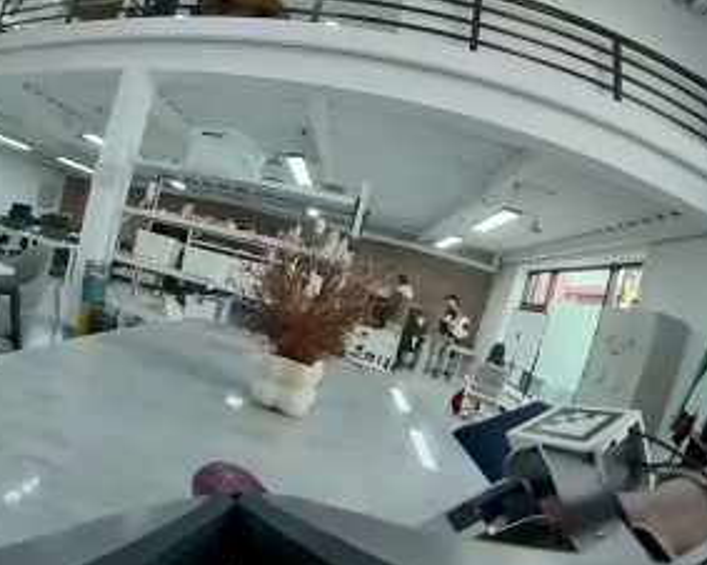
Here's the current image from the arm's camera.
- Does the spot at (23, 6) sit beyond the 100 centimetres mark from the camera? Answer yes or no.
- yes
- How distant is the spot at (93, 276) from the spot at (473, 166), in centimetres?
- About 418.7 centimetres, straight-line.
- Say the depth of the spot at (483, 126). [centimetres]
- Approximately 301.9 centimetres.
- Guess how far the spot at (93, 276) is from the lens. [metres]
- Depth: 2.529 metres.
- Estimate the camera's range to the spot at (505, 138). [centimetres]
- 312.7 centimetres, roughly.
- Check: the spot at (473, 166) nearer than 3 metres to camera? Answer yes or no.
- no
